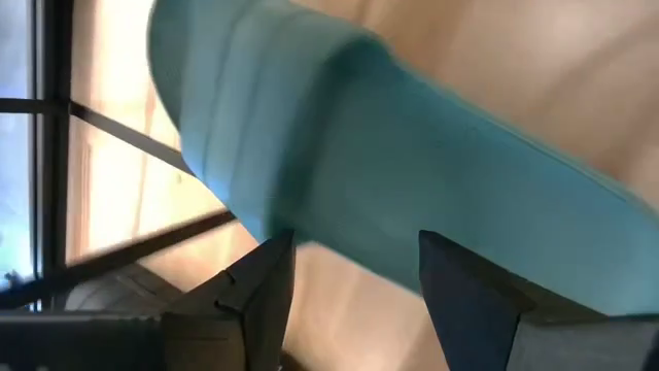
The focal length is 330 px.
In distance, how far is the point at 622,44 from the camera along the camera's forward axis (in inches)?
5.01

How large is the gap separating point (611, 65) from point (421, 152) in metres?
0.08

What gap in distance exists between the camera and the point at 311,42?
14.0cm

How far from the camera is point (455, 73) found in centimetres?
15.4

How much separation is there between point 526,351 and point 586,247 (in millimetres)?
115

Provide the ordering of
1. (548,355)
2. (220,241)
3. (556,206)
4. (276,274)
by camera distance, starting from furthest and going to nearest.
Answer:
(220,241)
(556,206)
(276,274)
(548,355)

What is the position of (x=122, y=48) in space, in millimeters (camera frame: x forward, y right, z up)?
(243, -154, 103)

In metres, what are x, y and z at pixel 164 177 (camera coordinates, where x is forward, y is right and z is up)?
(0.249, -0.126, 0.008)

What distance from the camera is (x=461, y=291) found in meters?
0.08

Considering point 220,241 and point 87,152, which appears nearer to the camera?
point 220,241

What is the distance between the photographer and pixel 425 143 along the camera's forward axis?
6.20 inches

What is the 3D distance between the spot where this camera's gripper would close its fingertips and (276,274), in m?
0.04

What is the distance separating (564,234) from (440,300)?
0.300 feet

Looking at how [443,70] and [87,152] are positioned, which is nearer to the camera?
[443,70]

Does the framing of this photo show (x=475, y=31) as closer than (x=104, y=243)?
Yes

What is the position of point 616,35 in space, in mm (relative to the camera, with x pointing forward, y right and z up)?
(128, 110, 59)

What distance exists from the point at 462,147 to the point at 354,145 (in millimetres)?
50

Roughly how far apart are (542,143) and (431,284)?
9.3 centimetres

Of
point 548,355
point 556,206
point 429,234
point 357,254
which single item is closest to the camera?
point 548,355

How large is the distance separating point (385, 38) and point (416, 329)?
0.510 ft

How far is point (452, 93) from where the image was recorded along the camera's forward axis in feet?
0.51

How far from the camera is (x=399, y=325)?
19.0 centimetres

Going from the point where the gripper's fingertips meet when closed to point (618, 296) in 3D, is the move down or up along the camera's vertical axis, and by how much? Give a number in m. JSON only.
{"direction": "down", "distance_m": 0.027}

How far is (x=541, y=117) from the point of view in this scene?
143 mm

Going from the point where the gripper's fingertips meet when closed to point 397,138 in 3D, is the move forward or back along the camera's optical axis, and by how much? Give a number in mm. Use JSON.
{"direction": "forward", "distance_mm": 51}

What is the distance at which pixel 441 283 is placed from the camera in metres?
0.09

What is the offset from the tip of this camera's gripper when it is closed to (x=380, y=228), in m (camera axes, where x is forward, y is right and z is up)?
(0.062, 0.015, -0.001)
